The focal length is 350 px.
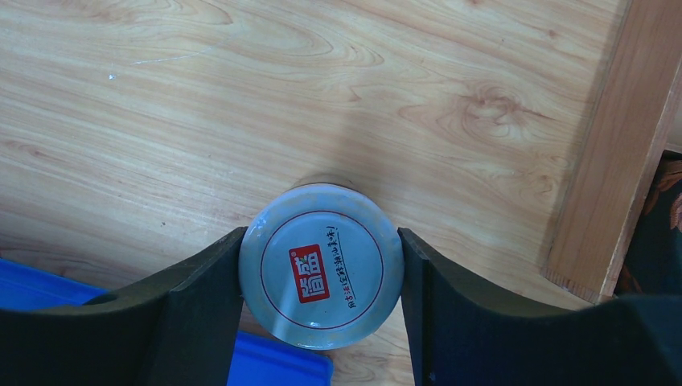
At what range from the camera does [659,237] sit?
6.24 inches

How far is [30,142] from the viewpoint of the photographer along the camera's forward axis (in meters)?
0.211

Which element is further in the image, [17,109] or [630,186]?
[17,109]

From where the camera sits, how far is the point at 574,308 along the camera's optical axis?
23.0cm

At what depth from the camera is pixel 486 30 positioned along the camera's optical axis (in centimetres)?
21.1

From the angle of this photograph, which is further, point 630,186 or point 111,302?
point 630,186

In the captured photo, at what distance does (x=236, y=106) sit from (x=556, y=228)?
0.713 ft

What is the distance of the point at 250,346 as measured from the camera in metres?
0.209

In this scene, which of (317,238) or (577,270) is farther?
(577,270)

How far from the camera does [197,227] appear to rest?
0.716ft

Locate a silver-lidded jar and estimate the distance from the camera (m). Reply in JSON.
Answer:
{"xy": [322, 277], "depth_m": 0.124}

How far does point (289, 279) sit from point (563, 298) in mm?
202

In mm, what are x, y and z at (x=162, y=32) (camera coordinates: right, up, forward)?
(-106, 96, 207)

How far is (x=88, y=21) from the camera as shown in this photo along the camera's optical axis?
205 mm

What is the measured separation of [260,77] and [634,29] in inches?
8.72

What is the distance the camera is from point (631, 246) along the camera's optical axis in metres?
0.173

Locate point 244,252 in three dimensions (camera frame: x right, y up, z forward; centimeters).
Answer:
(-3.4, -2.2, 12.3)

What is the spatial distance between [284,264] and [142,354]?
0.060m
